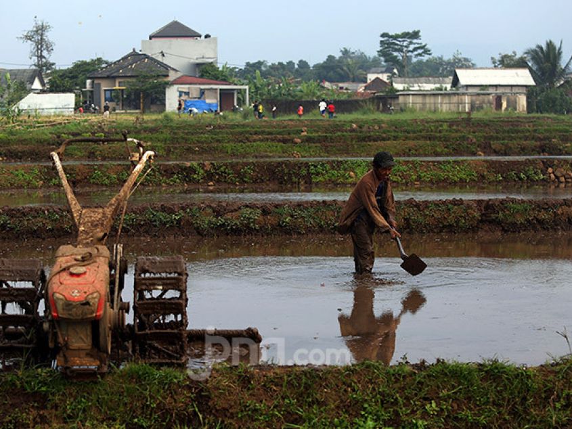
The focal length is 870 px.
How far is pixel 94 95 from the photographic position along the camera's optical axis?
205ft

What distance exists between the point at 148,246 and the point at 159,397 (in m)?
7.22

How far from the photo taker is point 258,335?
287 inches

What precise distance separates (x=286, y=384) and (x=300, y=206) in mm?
8813

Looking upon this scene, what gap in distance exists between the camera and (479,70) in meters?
60.0

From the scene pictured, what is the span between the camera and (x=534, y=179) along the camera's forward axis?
77.0ft

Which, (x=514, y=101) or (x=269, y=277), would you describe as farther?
(x=514, y=101)

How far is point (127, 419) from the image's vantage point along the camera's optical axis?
5800 millimetres

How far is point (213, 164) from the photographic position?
22710 millimetres

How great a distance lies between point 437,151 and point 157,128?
12241mm

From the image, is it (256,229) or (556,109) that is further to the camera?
(556,109)

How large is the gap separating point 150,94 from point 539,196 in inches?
1658

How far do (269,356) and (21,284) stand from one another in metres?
4.27

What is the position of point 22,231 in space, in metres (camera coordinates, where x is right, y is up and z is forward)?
(-4.14, -0.27, 13.52)

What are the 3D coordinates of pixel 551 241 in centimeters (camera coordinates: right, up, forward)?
(418, -42, 1385)

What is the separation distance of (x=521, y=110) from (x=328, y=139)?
1054 inches

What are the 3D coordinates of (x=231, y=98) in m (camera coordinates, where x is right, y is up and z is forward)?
(-3.90, 8.36, 62.40)

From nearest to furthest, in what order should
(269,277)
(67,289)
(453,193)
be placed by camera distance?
1. (67,289)
2. (269,277)
3. (453,193)

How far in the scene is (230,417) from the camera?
589 centimetres

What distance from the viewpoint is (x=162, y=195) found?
19.9m

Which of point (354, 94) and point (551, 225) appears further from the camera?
point (354, 94)

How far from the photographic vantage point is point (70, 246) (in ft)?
21.0

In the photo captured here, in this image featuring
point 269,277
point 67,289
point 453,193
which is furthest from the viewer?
point 453,193
